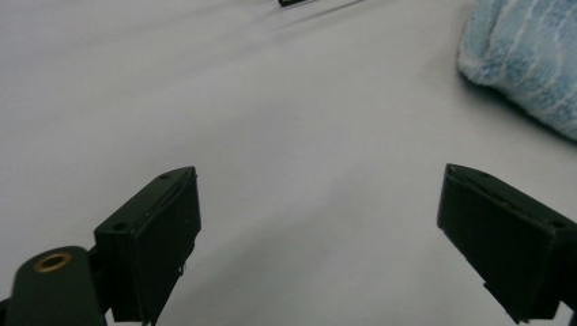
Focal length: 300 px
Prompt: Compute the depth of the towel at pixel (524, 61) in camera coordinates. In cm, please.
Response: around 18.3cm

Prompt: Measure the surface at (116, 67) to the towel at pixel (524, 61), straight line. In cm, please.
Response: around 26.2cm

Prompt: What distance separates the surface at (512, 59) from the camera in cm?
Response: around 18.4cm

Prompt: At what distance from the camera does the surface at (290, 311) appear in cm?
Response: around 11.9cm

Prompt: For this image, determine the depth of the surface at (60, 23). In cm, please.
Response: around 21.7cm

